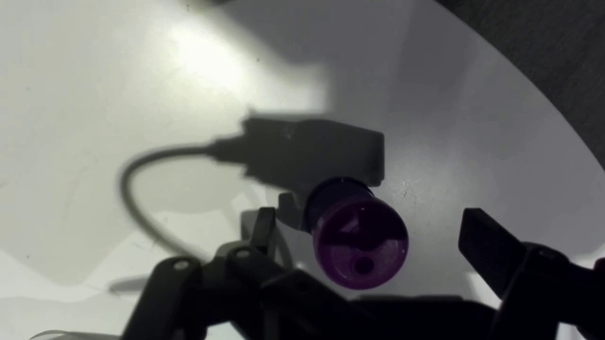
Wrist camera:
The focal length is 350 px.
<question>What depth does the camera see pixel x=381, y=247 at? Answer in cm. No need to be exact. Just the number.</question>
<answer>17</answer>
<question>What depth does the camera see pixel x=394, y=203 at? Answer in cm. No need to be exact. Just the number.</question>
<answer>22</answer>
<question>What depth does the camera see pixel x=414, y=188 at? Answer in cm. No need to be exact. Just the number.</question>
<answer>22</answer>
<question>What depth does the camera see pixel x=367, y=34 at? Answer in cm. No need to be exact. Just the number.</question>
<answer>20</answer>
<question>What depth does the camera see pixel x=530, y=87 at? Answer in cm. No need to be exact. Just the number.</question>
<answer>21</answer>
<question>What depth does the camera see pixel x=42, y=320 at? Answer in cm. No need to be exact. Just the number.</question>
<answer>22</answer>
